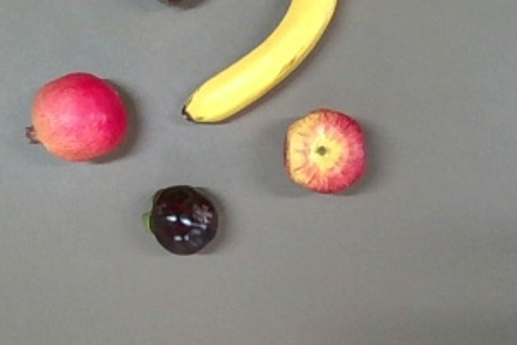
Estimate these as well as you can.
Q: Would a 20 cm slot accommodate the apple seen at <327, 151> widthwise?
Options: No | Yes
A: Yes
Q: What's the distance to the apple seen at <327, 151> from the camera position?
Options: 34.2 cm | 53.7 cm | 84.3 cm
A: 53.7 cm
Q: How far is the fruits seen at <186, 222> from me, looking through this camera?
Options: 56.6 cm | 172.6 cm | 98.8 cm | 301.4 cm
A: 56.6 cm
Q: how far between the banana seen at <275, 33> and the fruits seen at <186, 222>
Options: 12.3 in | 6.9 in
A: 6.9 in
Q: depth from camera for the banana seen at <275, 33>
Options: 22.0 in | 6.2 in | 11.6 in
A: 22.0 in
